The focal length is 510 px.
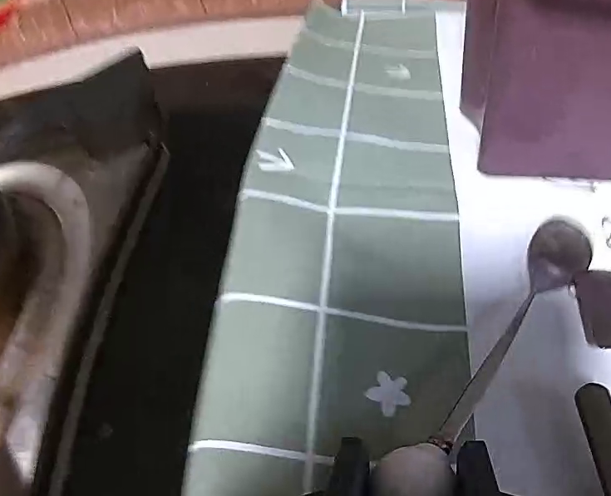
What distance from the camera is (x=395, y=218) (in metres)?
0.19

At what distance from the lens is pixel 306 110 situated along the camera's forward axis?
0.785 feet

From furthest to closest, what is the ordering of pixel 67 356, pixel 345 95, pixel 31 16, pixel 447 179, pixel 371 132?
pixel 31 16
pixel 345 95
pixel 371 132
pixel 447 179
pixel 67 356

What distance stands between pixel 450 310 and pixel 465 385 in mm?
28

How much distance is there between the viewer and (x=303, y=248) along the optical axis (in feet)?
0.60

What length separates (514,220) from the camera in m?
0.19

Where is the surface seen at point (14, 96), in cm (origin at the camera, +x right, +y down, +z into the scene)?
(-21.8, -11.6, 32.3)

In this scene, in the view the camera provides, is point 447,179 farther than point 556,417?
Yes

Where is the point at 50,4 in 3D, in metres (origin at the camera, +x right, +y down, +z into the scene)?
(-0.215, -0.200, 0.346)

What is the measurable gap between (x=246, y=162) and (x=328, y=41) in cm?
11.9

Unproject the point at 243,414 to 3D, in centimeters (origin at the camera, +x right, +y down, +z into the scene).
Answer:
(-1.9, 4.7, 14.1)

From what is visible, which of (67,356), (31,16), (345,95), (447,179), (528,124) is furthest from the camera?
(31,16)

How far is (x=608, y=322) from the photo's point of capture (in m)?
0.15

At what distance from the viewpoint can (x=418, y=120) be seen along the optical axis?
238 mm

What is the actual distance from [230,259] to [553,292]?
0.11 m

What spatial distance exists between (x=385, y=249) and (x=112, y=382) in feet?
0.35

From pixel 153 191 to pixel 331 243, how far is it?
85 millimetres

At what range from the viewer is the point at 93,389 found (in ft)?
0.51

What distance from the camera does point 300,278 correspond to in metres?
0.17

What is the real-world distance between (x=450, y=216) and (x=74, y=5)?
0.34 meters

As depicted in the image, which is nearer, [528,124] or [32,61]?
[528,124]

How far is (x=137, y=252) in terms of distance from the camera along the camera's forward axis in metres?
0.19

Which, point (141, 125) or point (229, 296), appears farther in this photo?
point (141, 125)
